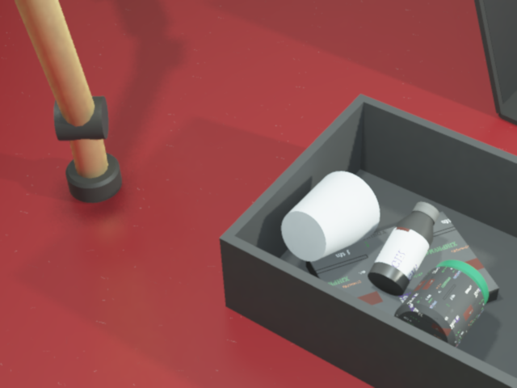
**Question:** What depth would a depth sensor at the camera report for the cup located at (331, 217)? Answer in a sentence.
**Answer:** It's about 1.10 metres away.

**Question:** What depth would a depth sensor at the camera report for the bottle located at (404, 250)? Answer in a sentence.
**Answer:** It's about 1.11 metres away.

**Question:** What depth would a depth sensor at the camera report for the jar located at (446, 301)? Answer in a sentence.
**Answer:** It's about 1.02 metres away.

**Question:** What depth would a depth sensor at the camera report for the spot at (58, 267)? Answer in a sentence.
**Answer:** It's about 1.21 metres away.

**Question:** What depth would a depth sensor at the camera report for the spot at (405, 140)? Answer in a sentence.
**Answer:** It's about 1.23 metres away.

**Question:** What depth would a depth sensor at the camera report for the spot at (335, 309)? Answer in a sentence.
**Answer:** It's about 1.02 metres away.

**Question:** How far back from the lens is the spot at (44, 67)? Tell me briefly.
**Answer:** 1.09 metres or so.

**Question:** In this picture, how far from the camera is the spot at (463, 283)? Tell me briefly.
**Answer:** Close to 1.05 metres.

